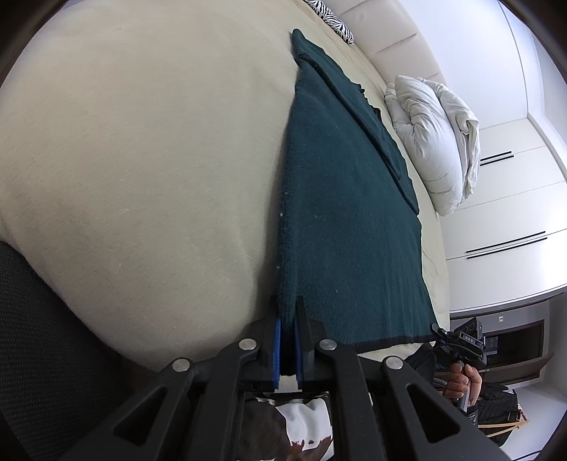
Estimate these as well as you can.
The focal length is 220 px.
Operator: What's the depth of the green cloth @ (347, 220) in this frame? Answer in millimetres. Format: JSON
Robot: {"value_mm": 211}
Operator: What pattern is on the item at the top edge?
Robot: It has black and white zebra-like stripes.
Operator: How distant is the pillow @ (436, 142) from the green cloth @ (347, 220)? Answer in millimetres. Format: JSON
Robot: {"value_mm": 782}
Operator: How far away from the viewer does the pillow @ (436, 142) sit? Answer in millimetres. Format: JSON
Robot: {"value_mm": 631}
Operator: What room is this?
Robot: Bedroom
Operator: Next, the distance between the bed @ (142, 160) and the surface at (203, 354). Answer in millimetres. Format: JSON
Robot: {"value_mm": 90}
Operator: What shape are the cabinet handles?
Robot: The cabinet handles are long, thin, straight bars.
